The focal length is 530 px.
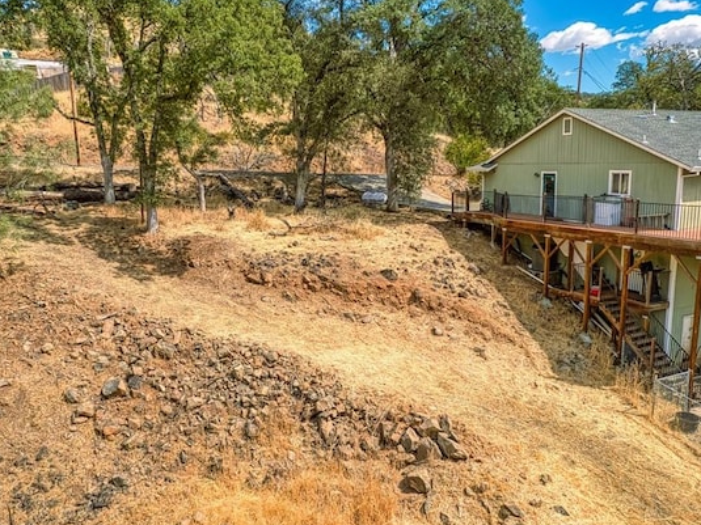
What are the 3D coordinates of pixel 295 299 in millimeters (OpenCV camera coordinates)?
(-1499, 999, 14225)

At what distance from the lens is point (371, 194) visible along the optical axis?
2823 centimetres

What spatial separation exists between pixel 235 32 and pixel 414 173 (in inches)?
409

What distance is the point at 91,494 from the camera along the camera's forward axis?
27.7 ft

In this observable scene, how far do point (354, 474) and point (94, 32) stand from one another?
1858cm

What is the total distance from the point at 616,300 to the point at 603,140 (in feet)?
16.7

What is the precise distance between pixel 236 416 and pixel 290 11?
20.1 meters

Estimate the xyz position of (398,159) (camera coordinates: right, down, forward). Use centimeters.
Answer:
(215, -460, 2346)

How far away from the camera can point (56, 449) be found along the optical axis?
30.2ft

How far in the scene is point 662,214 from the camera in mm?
14897

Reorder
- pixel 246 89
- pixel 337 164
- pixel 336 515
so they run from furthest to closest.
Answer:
pixel 337 164 → pixel 246 89 → pixel 336 515

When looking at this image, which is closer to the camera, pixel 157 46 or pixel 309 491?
pixel 309 491

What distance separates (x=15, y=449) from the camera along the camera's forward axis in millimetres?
9171

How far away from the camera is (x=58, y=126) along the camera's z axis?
32973 millimetres

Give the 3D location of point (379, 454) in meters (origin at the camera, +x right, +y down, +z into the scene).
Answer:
(0.50, 3.33, 9.07)

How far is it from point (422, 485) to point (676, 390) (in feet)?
28.5

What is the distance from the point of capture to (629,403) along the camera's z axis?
12.3m

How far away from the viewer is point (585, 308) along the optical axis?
1571 centimetres

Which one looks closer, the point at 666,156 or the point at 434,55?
the point at 666,156

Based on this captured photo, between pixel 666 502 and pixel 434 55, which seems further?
pixel 434 55

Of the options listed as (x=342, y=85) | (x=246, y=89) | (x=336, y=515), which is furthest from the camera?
(x=342, y=85)

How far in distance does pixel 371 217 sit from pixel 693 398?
12706mm

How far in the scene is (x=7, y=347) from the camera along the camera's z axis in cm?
1130
